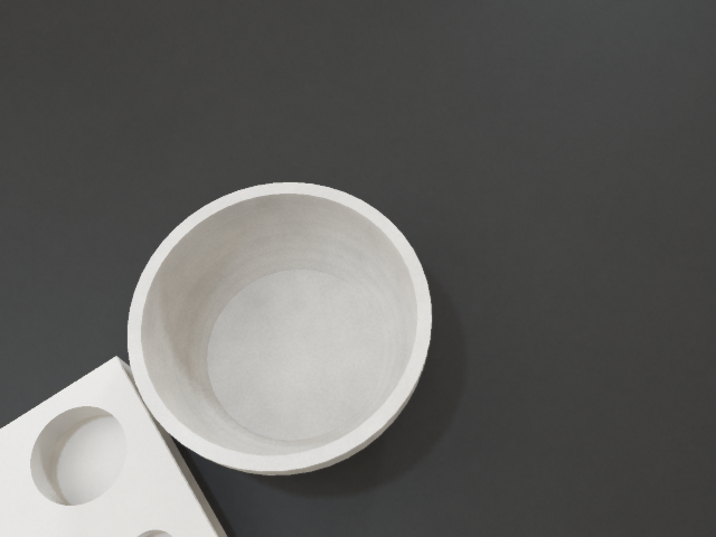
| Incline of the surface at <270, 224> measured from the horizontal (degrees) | 77° |
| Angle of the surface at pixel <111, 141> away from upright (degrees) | 90° |
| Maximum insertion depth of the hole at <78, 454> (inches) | 0.6 inches |
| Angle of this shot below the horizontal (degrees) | 66° |
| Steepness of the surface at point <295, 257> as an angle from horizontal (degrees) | 55° |
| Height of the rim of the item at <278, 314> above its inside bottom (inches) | 1.6 inches |
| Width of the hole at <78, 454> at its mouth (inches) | 1.4 inches |
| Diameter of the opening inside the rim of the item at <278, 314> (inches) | 3.8 inches |
